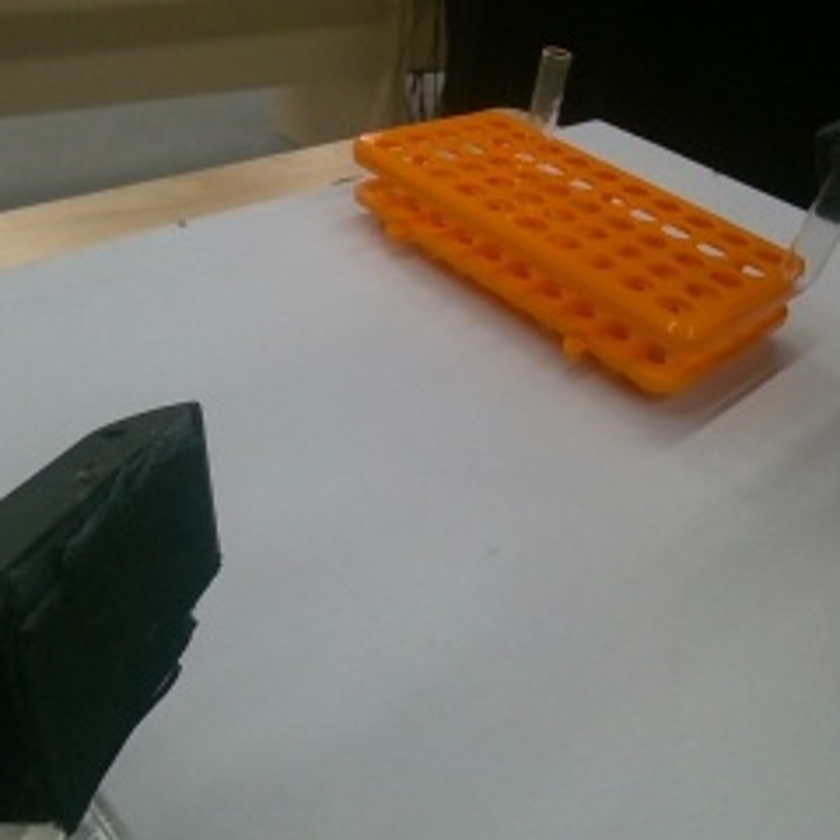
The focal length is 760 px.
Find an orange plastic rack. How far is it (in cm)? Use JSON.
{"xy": [656, 288], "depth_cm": 35.2}
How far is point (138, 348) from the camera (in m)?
0.344
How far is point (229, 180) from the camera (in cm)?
53.0
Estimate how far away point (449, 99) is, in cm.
153.0
